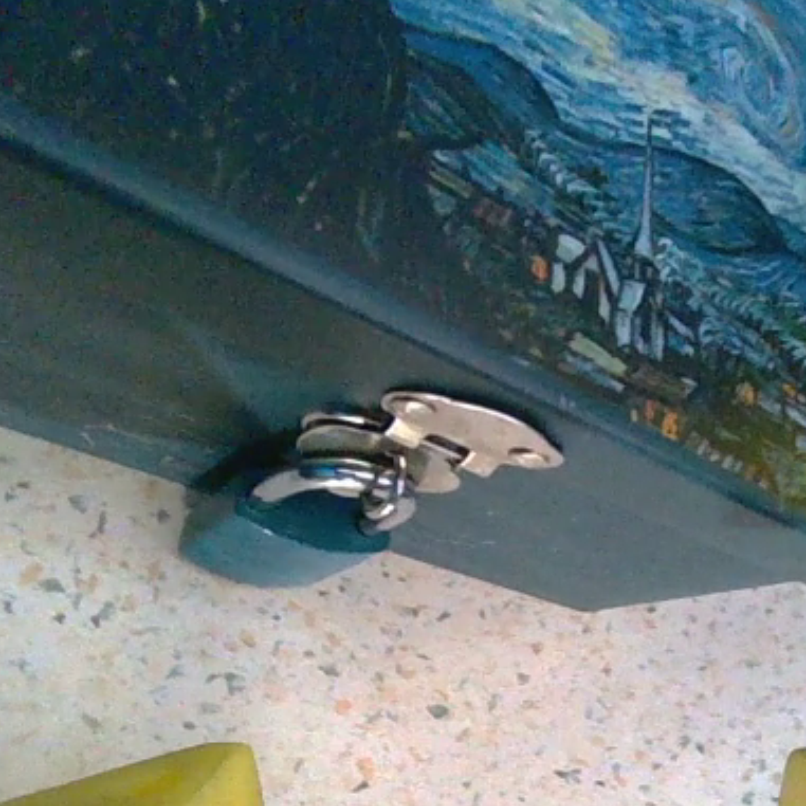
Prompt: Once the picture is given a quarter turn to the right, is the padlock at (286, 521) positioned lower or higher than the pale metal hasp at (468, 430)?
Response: higher

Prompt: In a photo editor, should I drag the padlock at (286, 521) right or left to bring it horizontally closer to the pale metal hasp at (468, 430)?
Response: right

